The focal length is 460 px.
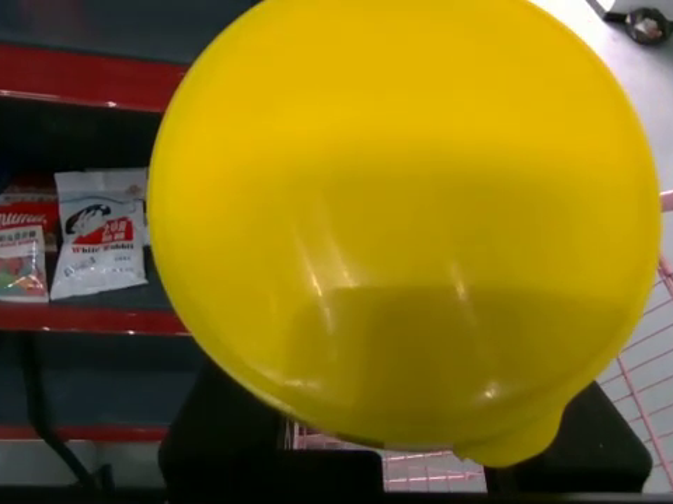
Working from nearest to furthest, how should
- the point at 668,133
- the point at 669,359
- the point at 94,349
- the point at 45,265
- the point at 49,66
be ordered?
the point at 49,66 < the point at 45,265 < the point at 94,349 < the point at 669,359 < the point at 668,133

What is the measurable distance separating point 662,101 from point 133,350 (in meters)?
2.859

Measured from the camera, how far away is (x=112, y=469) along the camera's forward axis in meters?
0.998

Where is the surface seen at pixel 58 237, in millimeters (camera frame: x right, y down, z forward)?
(-439, -22, 724)

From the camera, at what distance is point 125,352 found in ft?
3.467

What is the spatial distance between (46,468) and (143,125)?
75.1cm

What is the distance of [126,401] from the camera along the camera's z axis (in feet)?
3.292

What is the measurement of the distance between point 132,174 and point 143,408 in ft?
1.719

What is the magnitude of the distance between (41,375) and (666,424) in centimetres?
160.5

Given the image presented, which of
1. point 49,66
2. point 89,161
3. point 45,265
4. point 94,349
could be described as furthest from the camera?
point 94,349

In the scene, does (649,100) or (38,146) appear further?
(649,100)

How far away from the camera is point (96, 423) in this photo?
0.975 meters

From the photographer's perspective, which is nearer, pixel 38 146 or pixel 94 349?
pixel 38 146

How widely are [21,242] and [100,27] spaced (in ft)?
1.436

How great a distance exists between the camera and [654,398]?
1.319 metres

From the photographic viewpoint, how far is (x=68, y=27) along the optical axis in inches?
15.75

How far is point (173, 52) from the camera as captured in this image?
39.7cm

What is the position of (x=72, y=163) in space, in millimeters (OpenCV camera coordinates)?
(-488, -163, 847)

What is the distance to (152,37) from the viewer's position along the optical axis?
41.0 cm

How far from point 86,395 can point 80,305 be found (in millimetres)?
417

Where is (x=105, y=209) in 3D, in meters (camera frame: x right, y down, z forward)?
(-0.374, -0.068, 0.743)

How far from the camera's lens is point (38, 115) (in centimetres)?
76.9

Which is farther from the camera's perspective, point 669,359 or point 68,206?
point 669,359
